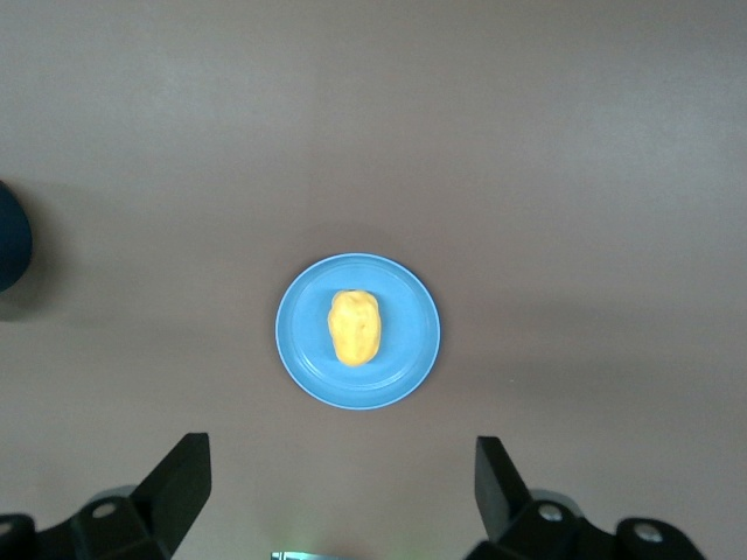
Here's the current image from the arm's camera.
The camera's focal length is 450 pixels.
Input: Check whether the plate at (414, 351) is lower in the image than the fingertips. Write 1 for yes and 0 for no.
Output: 0.
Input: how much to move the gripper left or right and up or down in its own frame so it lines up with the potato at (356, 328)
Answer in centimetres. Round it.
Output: You'd move 1 centimetre left and 3 centimetres down.
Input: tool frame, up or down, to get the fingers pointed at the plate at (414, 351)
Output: It's down in the gripper's frame.
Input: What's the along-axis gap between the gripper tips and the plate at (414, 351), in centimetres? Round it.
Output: 40 centimetres from the fingertips.
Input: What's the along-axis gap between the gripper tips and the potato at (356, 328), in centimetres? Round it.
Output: 35 centimetres from the fingertips.
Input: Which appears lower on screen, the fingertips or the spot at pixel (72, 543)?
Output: In the picture, the spot at pixel (72, 543) appears lower than the fingertips.
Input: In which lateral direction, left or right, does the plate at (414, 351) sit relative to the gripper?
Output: Right.
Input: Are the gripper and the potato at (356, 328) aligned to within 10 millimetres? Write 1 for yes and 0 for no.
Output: 0
